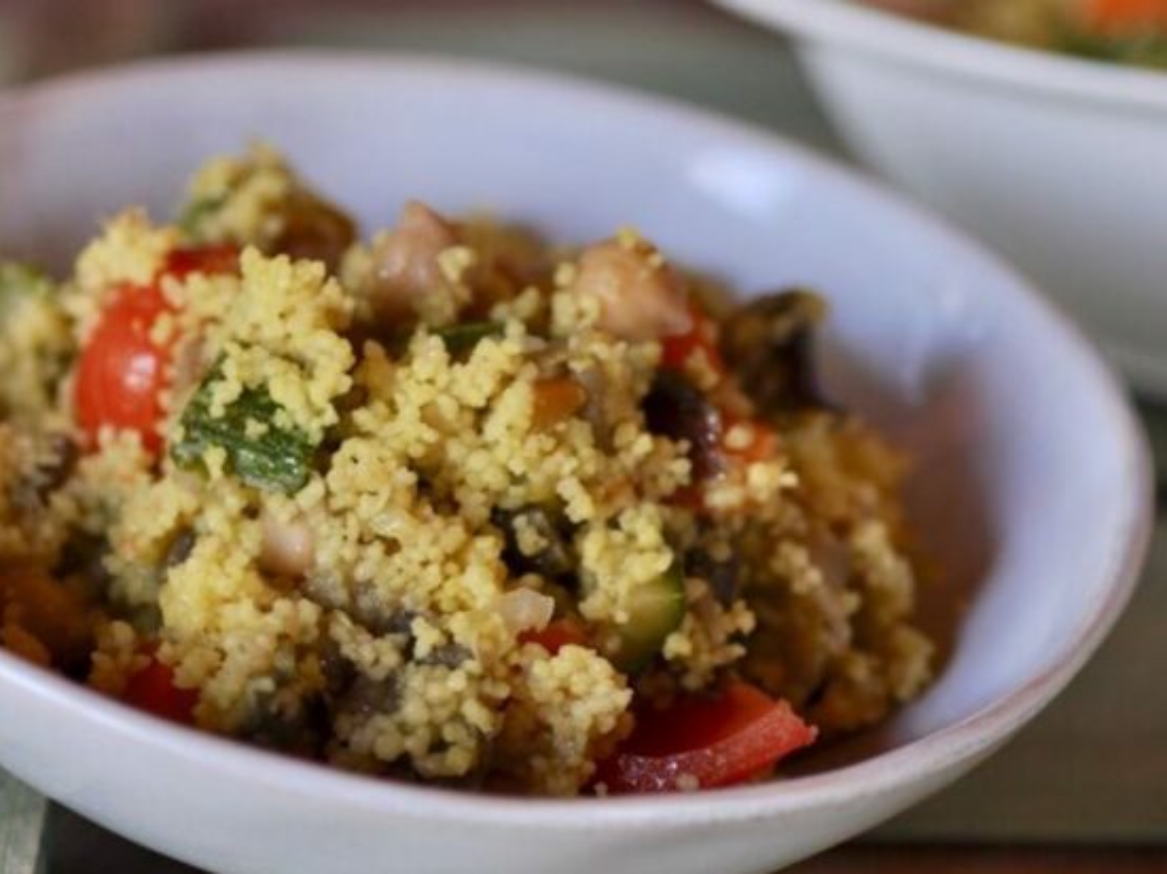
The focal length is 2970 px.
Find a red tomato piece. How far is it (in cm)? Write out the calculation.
Position in the image: (706, 743)
Opposite edges: (600, 771), (801, 718)
Size in pixels = √((801 - 600)² + (771 - 718)²) = 208 px
Real size ≈ 2.3 cm
Depth = focal length · real size / size in pixels = 2970 · 2.3 / 208 = 32.8 cm
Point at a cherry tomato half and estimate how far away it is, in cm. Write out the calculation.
Position in the image: (136, 352)
Opposite edges: (90, 441), (195, 248)
Size in pixels = √((195 - 90)² + (441 - 248)²) = 220 px
Real size ≈ 2.6 cm
Depth = focal length · real size / size in pixels = 2970 · 2.6 / 220 = 35.1 cm
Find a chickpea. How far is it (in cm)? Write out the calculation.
Position in the image: (411, 259)
Opposite edges: (388, 314), (433, 210)
Size in pixels = √((433 - 388)² + (314 - 210)²) = 113 px
Real size ≈ 1.3 cm
Depth = focal length · real size / size in pixels = 2970 · 1.3 / 113 = 34.2 cm
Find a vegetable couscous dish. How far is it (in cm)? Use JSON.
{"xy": [409, 494], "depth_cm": 32.2}
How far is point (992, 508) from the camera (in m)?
0.383
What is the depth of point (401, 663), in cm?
31.8
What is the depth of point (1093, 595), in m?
0.342
